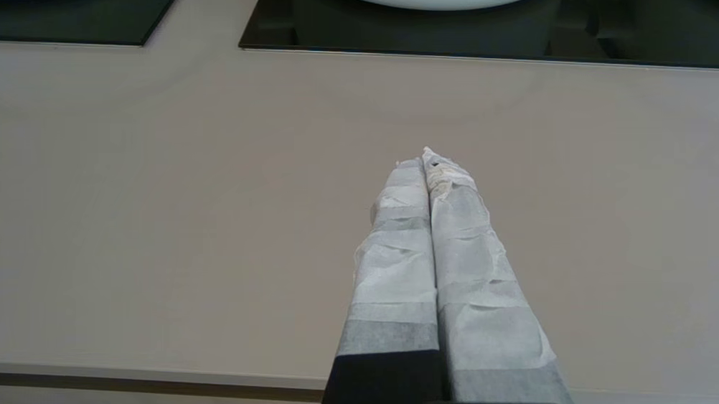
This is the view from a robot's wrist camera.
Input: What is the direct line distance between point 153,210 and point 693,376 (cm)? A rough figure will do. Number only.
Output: 30
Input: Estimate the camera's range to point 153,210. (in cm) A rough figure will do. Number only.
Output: 29
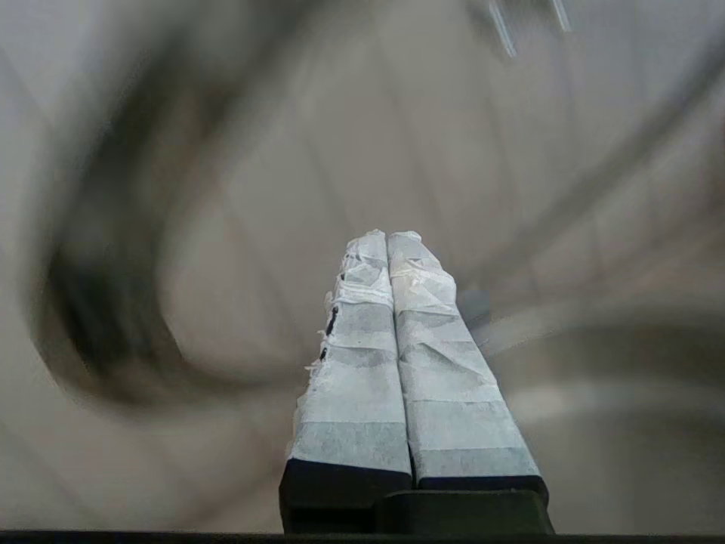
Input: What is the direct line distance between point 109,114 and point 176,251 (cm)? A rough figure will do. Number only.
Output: 9
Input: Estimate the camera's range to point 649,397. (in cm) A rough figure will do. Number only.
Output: 34
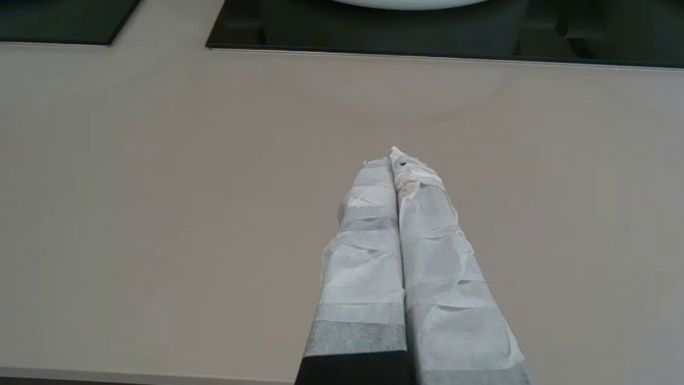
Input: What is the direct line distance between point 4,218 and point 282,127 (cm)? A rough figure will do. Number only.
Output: 18
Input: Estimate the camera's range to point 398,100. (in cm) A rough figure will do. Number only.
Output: 34
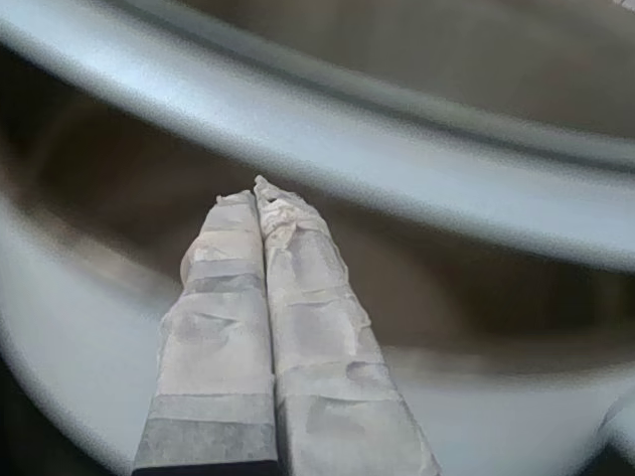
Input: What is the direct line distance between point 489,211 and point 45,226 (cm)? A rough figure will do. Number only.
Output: 11
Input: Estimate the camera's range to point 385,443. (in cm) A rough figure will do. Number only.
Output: 8
